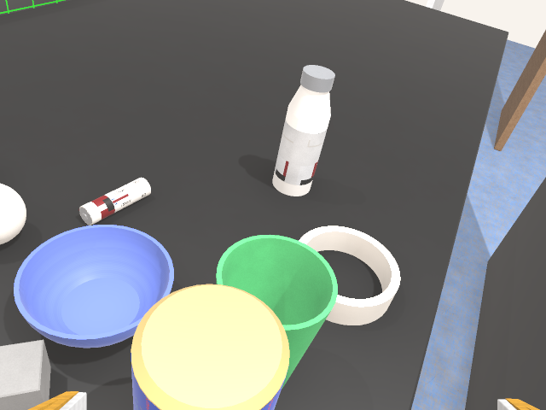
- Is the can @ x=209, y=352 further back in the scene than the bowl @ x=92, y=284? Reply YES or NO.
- NO
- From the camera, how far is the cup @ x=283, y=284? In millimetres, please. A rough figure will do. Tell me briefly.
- About 298 mm.
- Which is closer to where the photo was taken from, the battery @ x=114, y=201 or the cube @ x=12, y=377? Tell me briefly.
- Closer: the cube
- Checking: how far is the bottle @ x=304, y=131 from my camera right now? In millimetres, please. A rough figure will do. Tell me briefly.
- Maybe 425 mm.
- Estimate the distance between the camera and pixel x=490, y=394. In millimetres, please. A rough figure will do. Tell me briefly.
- 1006 mm, roughly.
